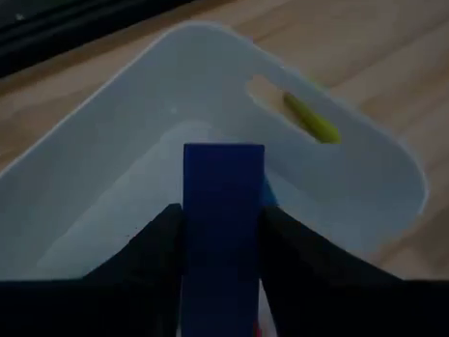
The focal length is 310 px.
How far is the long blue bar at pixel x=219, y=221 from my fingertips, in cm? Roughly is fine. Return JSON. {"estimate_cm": 2}
